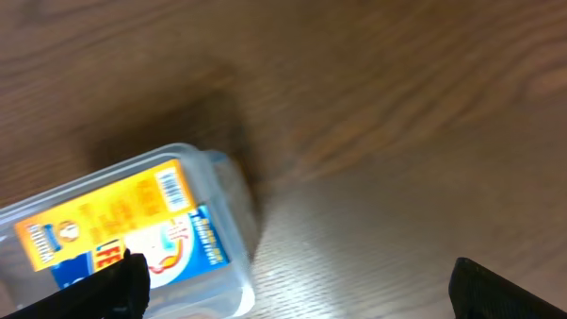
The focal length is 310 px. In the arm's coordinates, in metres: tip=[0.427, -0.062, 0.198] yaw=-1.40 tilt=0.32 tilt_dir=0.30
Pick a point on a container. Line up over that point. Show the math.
Container: at (162, 204)
Where the gripper would land: (309, 181)
Gap right in the image ≈ -0.102 m
Gap up in the image ≈ -0.005 m
Image right, in the arm's axes = (cos(yaw), sin(yaw)) = (cos(-1.40), sin(-1.40)) = (0.170, -0.985)
Image up, in the arm's axes = (-sin(yaw), cos(yaw)) = (0.985, 0.170)
Move = gap right × image right + gap up × image up = -0.102 × (0.170, -0.985) + (-0.005) × (0.985, 0.170) = (-0.022, 0.100) m
New position = tip + move = (0.427, -0.062) + (-0.022, 0.100) = (0.405, 0.038) m
Length of the move = √((-0.022)² + 0.100²) = 0.102 m
Lined up already (within 0.02 m)? 0.102 ≥ 0.02, so no
